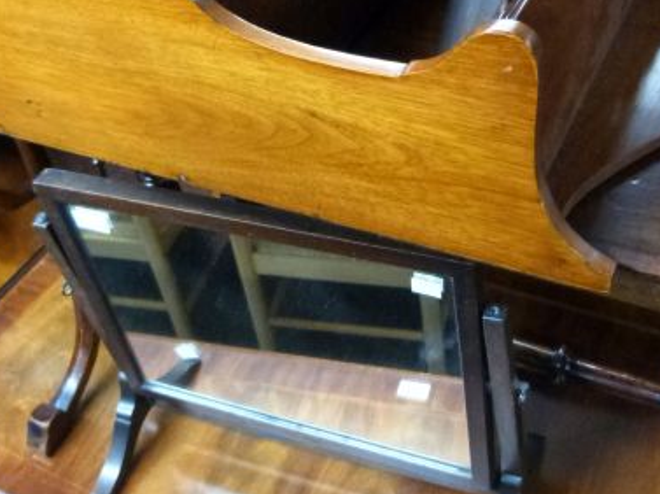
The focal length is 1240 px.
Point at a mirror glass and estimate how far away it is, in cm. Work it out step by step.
Location: (287, 328)
Opposite edges: (74, 226), (463, 398)
Size in the image = √((463 − 74)² + (398 − 226)²) = 425 px
Physical size ≈ 46.0 cm
Depth = focal length × physical size ÷ size in the image = 1240 × 46.0 ÷ 425 = 134.2 cm
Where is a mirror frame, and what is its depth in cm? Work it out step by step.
Location: (291, 233)
Opposite edges: (35, 191), (491, 426)
Size in the image = √((491 − 35)² + (426 − 191)²) = 513 px
Physical size ≈ 52.6 cm
Depth = focal length × physical size ÷ size in the image = 1240 × 52.6 ÷ 513 = 127.1 cm
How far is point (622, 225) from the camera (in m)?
1.00
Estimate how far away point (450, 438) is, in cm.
131.8
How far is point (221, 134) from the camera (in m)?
1.07
